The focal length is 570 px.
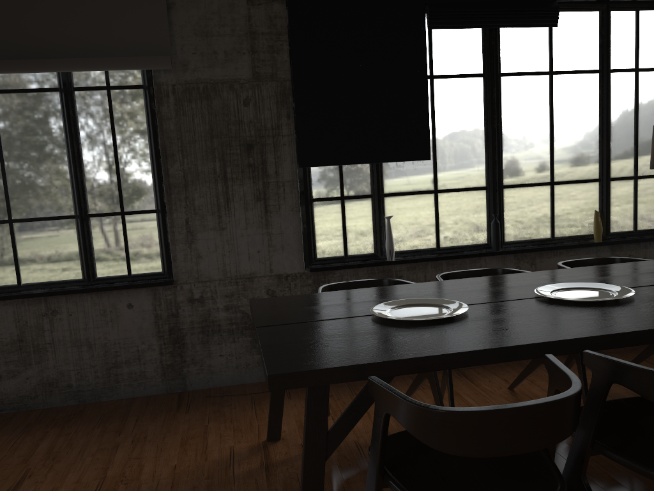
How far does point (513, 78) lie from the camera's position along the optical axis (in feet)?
17.4

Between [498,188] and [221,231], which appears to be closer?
[221,231]

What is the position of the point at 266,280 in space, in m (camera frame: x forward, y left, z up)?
(5.02, 0.54, -0.15)

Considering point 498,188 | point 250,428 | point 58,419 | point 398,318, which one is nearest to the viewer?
point 398,318

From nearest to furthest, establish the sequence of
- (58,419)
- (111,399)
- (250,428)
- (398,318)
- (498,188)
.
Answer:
(398,318) → (250,428) → (58,419) → (111,399) → (498,188)

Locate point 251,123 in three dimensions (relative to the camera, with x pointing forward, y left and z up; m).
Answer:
(4.83, 0.65, 1.20)

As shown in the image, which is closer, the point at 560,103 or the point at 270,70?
the point at 270,70

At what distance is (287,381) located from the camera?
2.23 meters

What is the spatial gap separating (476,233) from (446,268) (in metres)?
0.47

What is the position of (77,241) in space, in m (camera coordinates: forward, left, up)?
(4.79, 2.11, 0.19)

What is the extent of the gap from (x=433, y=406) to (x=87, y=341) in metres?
3.81

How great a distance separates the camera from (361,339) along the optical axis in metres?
2.63

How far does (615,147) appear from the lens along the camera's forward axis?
5571 millimetres

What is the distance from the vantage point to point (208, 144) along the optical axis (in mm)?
4786

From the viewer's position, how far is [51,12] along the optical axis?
442 centimetres

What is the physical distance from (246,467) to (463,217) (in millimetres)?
3084

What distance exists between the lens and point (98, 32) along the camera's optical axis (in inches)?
177

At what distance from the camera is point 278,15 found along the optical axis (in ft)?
15.6

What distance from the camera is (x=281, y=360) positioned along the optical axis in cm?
239

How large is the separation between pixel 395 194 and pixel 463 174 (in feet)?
2.29

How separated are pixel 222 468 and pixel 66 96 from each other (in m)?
3.20

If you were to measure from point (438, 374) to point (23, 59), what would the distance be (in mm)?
4265

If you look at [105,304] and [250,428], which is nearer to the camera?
[250,428]
